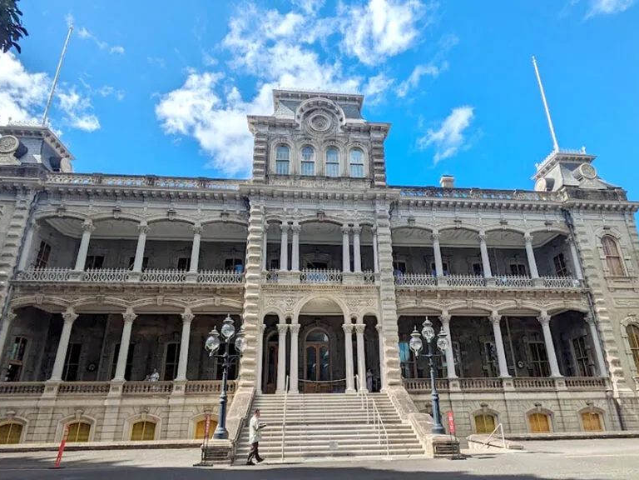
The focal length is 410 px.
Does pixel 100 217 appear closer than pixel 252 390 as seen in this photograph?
No

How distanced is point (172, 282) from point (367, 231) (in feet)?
33.6

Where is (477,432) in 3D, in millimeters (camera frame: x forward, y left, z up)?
(19152, -7029, -8695)

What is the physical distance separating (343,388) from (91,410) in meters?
11.6

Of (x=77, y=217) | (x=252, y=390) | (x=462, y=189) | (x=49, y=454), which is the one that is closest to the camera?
(x=49, y=454)

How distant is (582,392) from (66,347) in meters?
24.1

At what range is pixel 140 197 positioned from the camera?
2058cm

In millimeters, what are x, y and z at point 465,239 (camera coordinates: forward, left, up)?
(24477, -8338, 33)

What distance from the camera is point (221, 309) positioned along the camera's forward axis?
1954 cm

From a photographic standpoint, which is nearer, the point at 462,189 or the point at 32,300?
the point at 32,300

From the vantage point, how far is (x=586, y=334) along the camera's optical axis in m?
22.4

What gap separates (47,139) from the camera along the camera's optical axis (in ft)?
71.3

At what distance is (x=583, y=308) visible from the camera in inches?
872

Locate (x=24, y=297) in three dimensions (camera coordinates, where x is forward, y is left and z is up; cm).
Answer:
(1771, 1377, -269)

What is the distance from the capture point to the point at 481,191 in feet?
78.2

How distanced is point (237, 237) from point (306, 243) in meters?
3.96

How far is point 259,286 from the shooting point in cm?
1909

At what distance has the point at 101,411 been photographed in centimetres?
1661

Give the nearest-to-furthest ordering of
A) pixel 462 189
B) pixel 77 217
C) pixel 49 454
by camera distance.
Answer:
pixel 49 454, pixel 77 217, pixel 462 189

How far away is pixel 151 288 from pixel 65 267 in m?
6.63

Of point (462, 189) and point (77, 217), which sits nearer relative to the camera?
point (77, 217)

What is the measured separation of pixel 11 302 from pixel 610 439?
2640 centimetres

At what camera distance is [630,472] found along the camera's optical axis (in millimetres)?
9834
